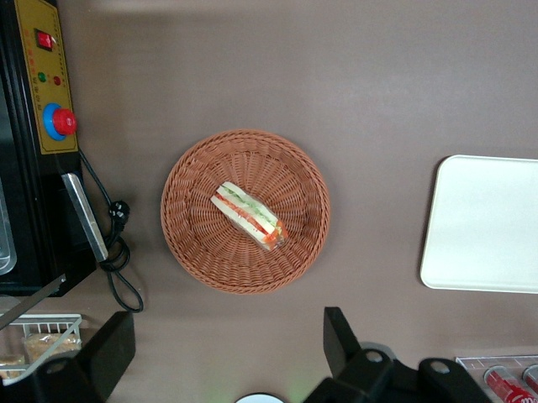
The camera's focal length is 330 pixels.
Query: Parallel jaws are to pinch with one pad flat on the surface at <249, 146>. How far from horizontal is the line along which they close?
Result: approximately 41 degrees
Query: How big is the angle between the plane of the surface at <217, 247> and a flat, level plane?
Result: approximately 3 degrees
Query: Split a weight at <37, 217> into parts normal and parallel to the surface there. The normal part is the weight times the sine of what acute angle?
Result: approximately 44 degrees
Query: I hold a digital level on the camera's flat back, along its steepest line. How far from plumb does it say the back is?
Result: approximately 78 degrees
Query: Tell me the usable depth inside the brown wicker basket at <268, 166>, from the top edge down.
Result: approximately 4 cm
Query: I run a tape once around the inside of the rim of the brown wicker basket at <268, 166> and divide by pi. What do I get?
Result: approximately 28 cm
